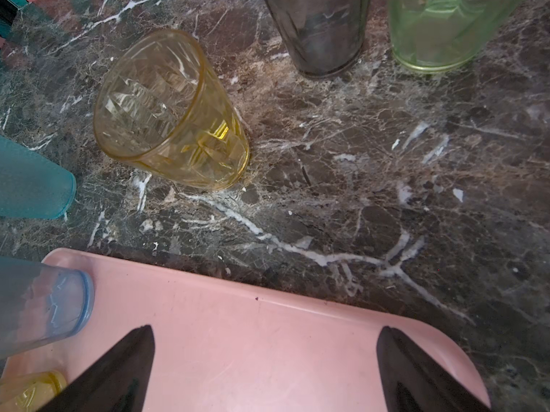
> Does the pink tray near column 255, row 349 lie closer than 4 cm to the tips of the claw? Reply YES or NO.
NO
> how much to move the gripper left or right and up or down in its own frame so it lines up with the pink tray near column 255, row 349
left by 0.4 cm, down by 7.7 cm
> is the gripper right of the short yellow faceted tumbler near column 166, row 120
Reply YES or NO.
YES
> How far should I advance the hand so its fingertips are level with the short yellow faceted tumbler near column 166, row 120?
14.6 cm
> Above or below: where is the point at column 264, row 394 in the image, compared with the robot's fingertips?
below
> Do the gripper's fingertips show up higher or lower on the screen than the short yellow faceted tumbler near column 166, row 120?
lower
